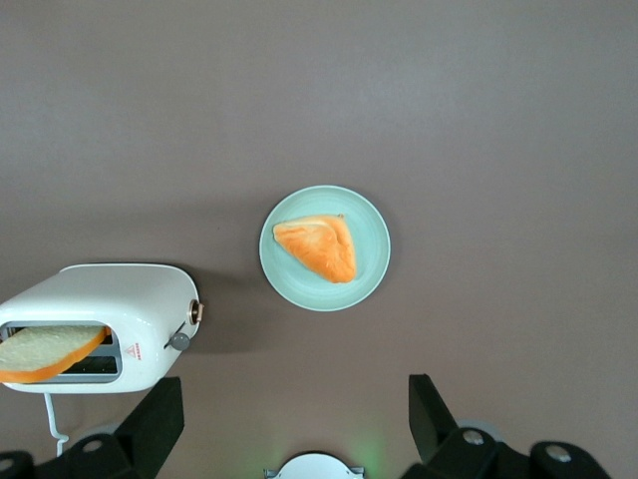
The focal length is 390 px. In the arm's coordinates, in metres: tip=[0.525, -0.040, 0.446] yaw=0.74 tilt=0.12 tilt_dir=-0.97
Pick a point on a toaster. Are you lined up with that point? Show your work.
Toaster: pixel (101, 310)
Where the gripper would land: (323, 203)
Error right in the image ≈ -0.271 m
Error up in the image ≈ -0.105 m
Image right, in the arm's axes = (cos(yaw), sin(yaw)) = (cos(0.74), sin(0.74)) = (0.738, 0.674)
Image up, in the arm's axes = (-sin(yaw), cos(yaw)) = (-0.674, 0.738)
Move = error right × image right + error up × image up = -0.271 × (0.738, 0.674) + (-0.105) × (-0.674, 0.738) = (-0.129, -0.260) m
Target = tip + move = (0.525, -0.040) + (-0.129, -0.260) = (0.396, -0.300) m
Distance to move = √((-0.129)² + (-0.260)²) = 0.290 m
Lined up (within 0.02 m)? 0.290 ≥ 0.02, so no
